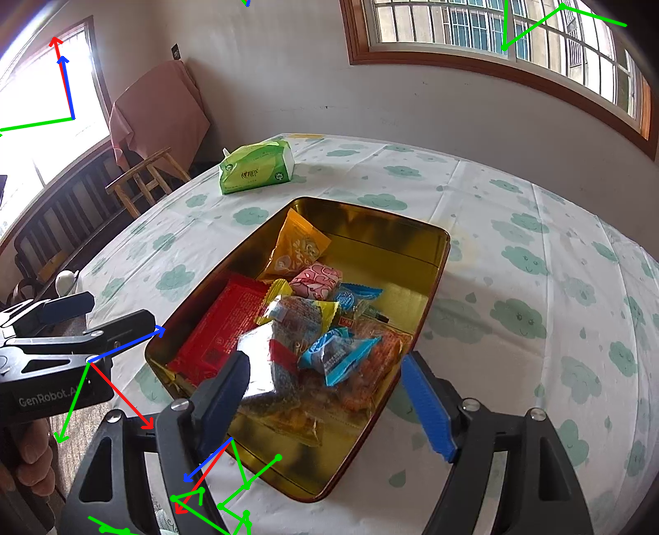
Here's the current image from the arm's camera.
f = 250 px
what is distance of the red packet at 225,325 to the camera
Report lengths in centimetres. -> 19.6
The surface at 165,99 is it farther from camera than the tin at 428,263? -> yes
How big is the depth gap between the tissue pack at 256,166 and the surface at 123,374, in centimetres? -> 19.5
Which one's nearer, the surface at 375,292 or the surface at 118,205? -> surface at 375,292
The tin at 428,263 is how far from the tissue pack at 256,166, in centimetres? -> 33.1
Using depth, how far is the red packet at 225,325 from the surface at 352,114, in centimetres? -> 133.0
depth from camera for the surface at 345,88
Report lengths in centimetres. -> 102.1
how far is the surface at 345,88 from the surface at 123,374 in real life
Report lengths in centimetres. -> 142.8
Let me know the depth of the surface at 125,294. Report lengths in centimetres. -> 29.4
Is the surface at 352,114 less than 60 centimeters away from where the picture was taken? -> no
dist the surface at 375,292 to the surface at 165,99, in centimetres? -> 240.9
